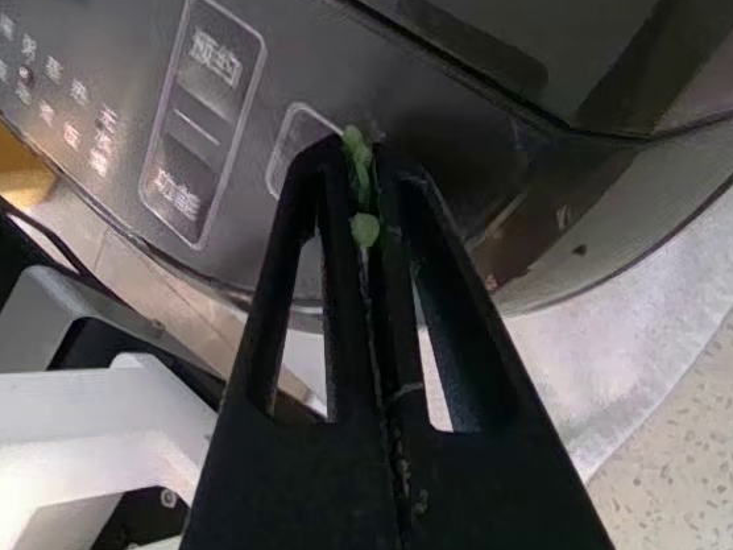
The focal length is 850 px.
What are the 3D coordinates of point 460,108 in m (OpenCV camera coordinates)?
(0.013, -0.023, 0.120)

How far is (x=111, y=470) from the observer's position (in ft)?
1.243

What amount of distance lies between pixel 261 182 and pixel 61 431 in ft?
0.789

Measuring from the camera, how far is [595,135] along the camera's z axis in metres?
0.113

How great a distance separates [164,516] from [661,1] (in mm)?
411

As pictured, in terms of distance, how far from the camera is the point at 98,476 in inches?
14.70

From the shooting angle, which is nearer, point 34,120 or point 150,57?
point 150,57

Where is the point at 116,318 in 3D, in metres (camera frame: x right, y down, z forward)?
(-0.142, 0.025, 0.474)

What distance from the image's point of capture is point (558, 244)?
0.127 metres

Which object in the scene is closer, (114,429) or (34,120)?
(34,120)

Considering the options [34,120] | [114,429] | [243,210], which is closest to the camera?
[243,210]

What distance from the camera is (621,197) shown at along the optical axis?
0.125 metres

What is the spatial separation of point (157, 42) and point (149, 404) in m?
0.290

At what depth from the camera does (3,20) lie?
0.176m

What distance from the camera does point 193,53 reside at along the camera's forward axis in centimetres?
14.5

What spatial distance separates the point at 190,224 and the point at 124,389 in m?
0.272

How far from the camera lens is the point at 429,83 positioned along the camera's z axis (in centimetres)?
12.1

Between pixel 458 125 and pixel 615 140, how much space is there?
21mm

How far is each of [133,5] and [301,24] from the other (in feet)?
0.131

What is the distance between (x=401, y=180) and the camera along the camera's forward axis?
0.394 feet

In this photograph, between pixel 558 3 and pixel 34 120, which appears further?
pixel 34 120

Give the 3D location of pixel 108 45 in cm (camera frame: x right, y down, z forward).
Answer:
(-5.0, -4.4, 15.8)

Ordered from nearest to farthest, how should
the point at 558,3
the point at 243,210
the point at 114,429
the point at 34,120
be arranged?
1. the point at 558,3
2. the point at 243,210
3. the point at 34,120
4. the point at 114,429
